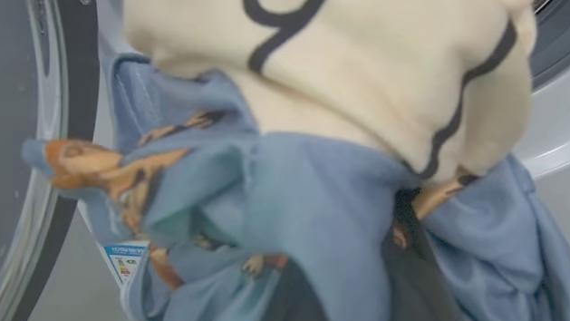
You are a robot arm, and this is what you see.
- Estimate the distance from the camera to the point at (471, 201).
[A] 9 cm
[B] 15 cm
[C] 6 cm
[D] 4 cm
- [A] 9 cm
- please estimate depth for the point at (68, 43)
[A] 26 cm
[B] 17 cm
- [A] 26 cm
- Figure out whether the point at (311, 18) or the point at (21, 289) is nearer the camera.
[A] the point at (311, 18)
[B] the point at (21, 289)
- [A] the point at (311, 18)
